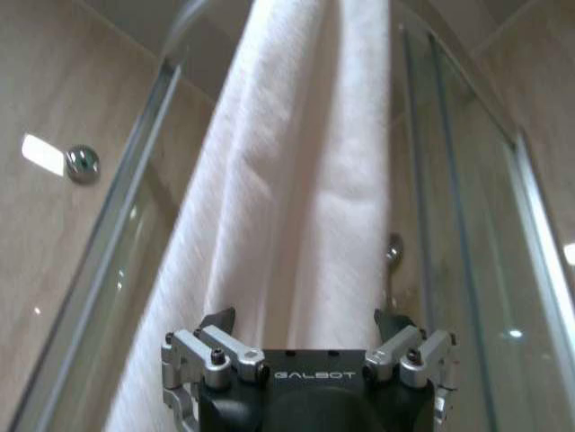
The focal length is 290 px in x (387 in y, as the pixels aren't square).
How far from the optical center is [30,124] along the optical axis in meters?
0.878

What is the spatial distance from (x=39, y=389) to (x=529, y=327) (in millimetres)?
911

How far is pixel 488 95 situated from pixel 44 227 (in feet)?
4.002

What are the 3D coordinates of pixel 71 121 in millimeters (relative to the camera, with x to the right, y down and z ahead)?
(-706, -242, 939)

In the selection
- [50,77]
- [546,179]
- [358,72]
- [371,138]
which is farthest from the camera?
[50,77]

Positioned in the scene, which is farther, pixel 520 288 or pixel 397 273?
pixel 397 273

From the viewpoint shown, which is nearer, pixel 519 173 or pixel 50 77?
pixel 519 173

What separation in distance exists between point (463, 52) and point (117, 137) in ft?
3.450

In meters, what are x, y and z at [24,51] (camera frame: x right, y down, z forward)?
(-0.835, -0.399, 0.921)

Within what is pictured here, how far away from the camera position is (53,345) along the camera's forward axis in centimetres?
45.4

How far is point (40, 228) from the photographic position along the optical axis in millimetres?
821

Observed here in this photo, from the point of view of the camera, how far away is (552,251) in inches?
26.56

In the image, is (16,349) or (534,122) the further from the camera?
(534,122)

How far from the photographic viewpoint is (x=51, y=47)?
0.964 metres

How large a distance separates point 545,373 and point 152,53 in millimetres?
1369

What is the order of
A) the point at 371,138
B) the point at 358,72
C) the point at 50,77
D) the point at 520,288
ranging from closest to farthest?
the point at 371,138
the point at 358,72
the point at 520,288
the point at 50,77

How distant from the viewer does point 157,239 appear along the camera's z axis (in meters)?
0.983

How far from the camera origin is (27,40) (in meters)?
0.931

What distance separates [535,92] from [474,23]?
0.257 meters

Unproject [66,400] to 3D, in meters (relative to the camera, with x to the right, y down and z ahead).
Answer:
(-0.330, 0.198, 0.428)

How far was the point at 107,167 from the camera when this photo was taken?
3.140 feet

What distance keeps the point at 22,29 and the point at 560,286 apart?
62.01 inches

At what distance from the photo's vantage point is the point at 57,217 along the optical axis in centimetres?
84.7
